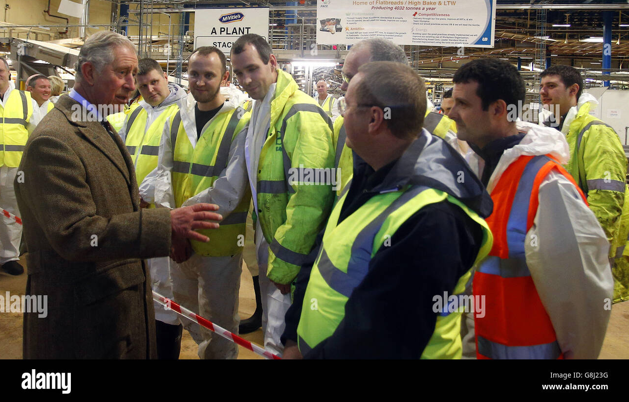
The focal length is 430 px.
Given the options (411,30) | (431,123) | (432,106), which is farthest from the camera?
(411,30)

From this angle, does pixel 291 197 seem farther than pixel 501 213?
Yes

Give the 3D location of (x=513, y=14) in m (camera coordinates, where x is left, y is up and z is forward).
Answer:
(-6.17, 5.75, 13.43)

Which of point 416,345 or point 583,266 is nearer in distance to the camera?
point 416,345

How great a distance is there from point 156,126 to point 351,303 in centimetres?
269

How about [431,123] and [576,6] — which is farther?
[576,6]

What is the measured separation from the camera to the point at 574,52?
56.4ft

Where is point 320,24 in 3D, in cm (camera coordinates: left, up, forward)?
(-9, 248, 611)

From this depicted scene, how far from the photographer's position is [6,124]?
202 inches

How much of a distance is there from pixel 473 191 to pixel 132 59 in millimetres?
1465

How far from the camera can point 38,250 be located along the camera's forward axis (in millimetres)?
1604

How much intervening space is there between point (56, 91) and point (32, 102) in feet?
4.38

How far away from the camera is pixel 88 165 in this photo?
1.61 m

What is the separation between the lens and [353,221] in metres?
1.27

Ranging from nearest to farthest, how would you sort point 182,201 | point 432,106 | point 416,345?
point 416,345
point 182,201
point 432,106

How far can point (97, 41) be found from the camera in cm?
172

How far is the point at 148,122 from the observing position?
3.52 m

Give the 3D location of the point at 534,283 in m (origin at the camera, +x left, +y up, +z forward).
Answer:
(-0.79, -0.30, 1.57)

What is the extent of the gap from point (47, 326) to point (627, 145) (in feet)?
24.6

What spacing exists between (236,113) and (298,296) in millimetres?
1504

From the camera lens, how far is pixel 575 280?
1490 millimetres

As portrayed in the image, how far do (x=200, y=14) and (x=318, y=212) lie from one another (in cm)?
611

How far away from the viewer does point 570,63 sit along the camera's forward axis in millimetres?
18624
